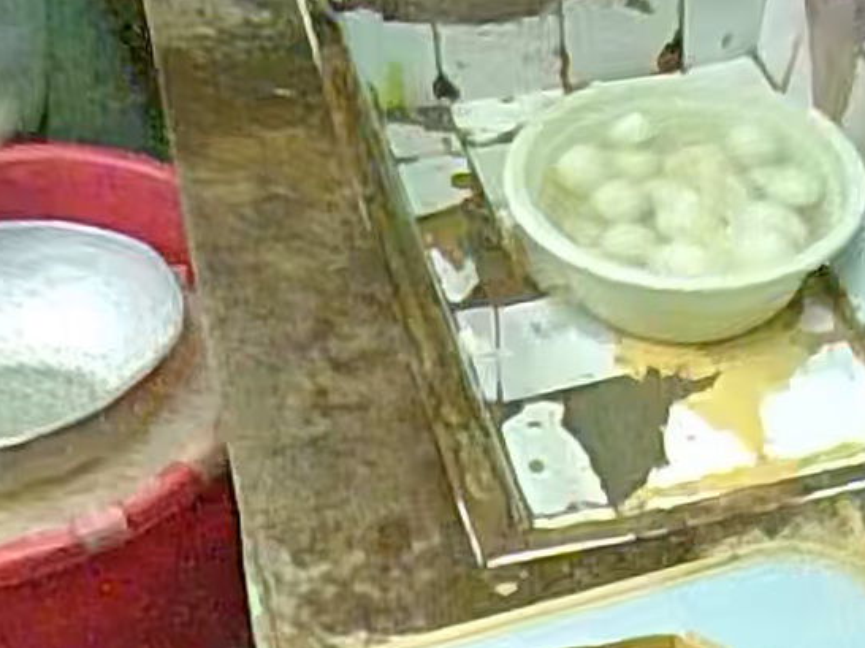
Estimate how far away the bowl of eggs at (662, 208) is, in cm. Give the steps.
Edge pixels: (502, 206), (864, 206)
Actual size ≈ 27.9 cm
Size in pixels = 864 - 502 = 362 px
Focal length ≈ 1260 px
Distance from the camera = focal length * actual size / size in pixels = 1260 * 27.9 / 362 = 97.1 cm
